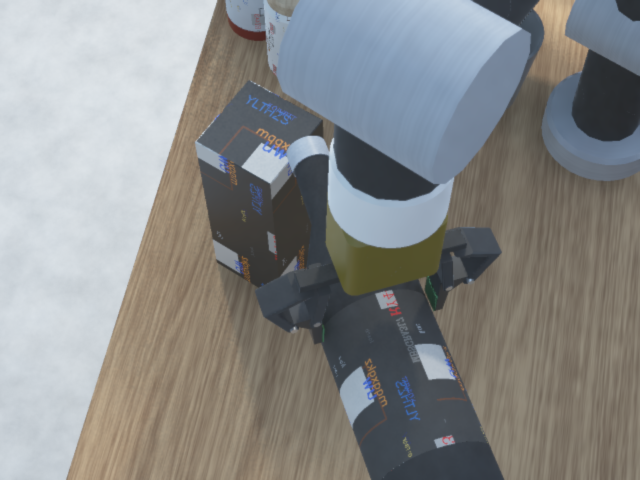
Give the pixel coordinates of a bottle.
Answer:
(392, 363)

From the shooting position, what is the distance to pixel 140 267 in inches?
41.54

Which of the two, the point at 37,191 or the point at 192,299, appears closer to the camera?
the point at 192,299

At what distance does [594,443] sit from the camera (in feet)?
3.181

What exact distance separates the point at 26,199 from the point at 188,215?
92.5 centimetres

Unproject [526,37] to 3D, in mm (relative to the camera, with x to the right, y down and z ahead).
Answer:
(96, -95, 547)

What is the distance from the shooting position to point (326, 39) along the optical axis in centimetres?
53.5

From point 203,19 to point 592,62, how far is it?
1.216 metres

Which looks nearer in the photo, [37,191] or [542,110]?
[542,110]

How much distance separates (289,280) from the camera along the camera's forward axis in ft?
2.325

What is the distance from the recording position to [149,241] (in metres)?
1.068

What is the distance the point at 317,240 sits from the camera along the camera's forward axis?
0.791 meters

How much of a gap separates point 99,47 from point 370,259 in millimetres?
1526

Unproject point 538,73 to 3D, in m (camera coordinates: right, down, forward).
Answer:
(0.216, -0.164, 1.157)

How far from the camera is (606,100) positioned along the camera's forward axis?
1.026m

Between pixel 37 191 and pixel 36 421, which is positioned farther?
pixel 37 191

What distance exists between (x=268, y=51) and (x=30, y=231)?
0.889 metres

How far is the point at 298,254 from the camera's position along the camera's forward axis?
101.3 centimetres
